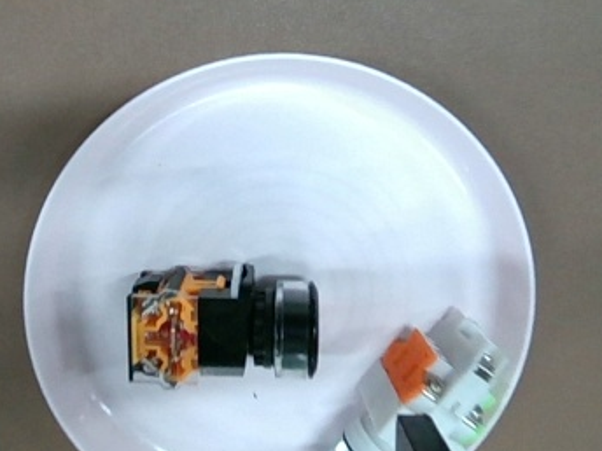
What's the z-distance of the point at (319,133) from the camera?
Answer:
9.7 inches
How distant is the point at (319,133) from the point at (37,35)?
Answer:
4.2 inches
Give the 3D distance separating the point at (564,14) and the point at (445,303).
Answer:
4.6 inches
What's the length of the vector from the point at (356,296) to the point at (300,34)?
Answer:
4.0 inches
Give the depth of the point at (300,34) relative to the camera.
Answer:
9.5 inches
